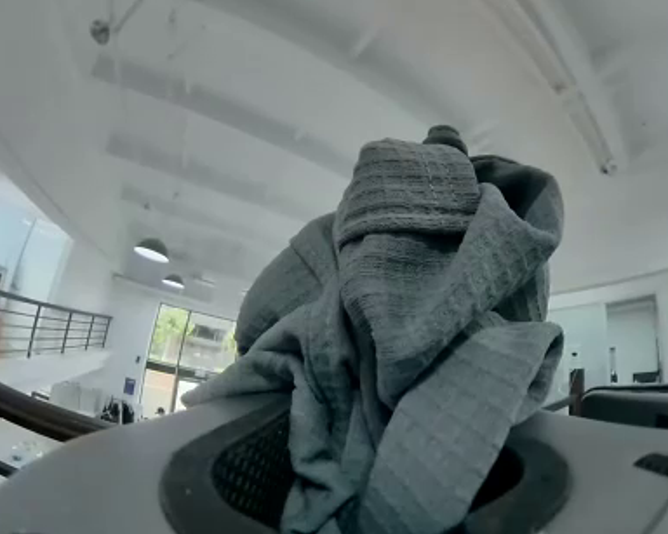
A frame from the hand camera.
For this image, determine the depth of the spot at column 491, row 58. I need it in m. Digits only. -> 1.523
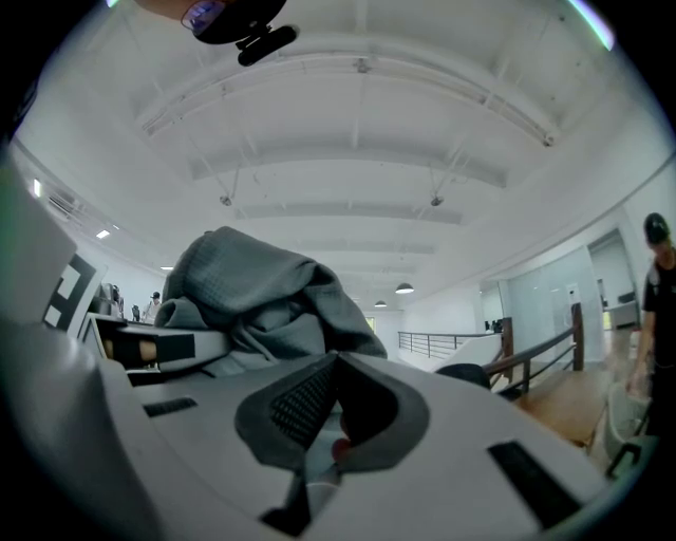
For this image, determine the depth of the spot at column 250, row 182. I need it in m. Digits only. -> 2.473
